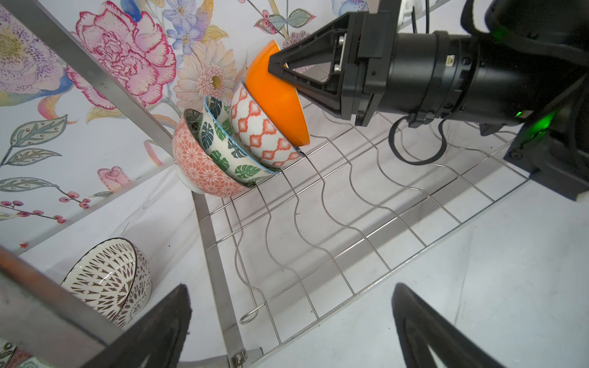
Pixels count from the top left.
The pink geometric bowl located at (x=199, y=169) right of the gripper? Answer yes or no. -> no
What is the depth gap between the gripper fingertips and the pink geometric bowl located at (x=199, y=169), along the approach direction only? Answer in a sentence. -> Counting only the direction the gripper points, the pink geometric bowl located at (x=199, y=169) is ahead of the jaw tips by 5.3 inches.
